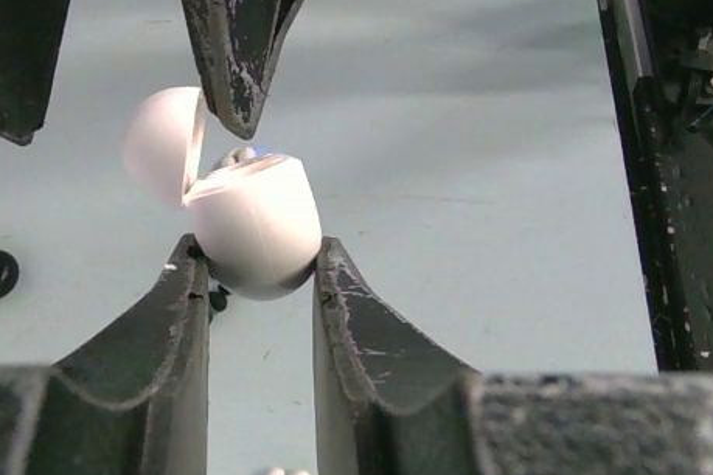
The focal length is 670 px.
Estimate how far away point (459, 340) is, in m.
0.433
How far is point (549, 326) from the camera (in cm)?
42.9
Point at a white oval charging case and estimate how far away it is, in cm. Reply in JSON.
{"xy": [247, 204], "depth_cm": 12.2}
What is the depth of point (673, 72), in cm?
49.7
